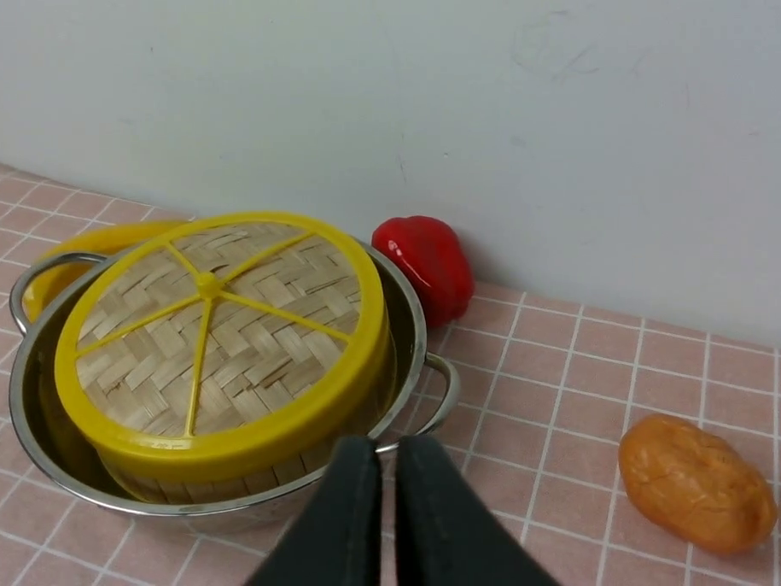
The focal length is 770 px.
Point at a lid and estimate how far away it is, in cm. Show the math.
Position in the image: (221, 345)
Edge pixels: (57, 376), (385, 319)
Apparent span = √((385 − 57)² + (376 − 319)²) = 333 px
Actual span ≈ 21.6 cm
Distance from the camera = focal length × actual span / apparent span = 770 × 21.6 / 333 = 49.9 cm
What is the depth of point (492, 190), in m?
0.618
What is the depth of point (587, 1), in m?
0.497
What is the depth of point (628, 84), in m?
0.518
